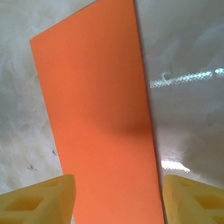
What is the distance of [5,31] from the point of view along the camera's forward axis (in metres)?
0.160

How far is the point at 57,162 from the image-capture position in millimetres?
165

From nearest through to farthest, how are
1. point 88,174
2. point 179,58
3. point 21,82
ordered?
point 179,58 < point 88,174 < point 21,82

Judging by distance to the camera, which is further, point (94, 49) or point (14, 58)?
point (14, 58)

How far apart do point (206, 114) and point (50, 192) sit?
77 millimetres

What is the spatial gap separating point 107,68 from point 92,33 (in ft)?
0.075

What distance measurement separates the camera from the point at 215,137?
86 mm

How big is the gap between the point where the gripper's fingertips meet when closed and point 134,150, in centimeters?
2.7

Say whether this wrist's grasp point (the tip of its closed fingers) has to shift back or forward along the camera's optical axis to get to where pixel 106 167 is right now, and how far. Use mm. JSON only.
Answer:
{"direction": "forward", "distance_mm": 39}

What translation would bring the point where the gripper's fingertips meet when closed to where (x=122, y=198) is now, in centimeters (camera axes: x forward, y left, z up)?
(3.7, -0.4, -2.6)

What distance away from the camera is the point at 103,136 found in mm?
126

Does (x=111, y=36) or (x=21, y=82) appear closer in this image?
(x=111, y=36)

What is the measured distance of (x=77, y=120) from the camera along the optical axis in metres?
0.137

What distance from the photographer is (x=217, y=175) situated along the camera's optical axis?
3.50 inches

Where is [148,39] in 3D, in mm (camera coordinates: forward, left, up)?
(92, -19, 37)

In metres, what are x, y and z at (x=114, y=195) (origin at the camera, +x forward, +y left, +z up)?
(0.134, -0.002, -0.062)

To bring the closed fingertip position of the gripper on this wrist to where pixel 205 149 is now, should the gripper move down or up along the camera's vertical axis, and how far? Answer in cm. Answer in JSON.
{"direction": "up", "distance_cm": 1.8}

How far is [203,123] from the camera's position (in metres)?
0.087

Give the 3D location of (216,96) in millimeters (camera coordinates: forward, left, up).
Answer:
(81, -47, 7)

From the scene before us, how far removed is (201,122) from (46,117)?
0.121 m

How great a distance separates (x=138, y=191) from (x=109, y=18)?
0.108 metres

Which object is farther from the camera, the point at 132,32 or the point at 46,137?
the point at 46,137

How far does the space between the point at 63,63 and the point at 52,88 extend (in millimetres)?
24

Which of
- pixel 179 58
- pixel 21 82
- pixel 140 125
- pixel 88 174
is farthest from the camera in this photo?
pixel 21 82

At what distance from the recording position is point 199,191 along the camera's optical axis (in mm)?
69

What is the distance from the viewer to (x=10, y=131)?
20.0cm
